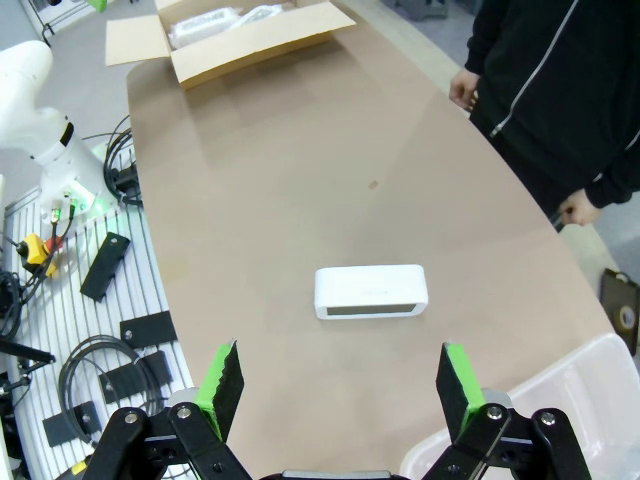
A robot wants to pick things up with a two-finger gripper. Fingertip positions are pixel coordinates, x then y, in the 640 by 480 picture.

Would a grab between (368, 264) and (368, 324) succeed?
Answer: Yes

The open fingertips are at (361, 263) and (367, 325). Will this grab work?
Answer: Yes

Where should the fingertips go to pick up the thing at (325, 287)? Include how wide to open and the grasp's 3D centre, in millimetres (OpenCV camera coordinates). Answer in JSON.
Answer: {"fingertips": [[357, 326], [380, 263]], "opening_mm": 88, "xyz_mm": [61, 56, 443]}

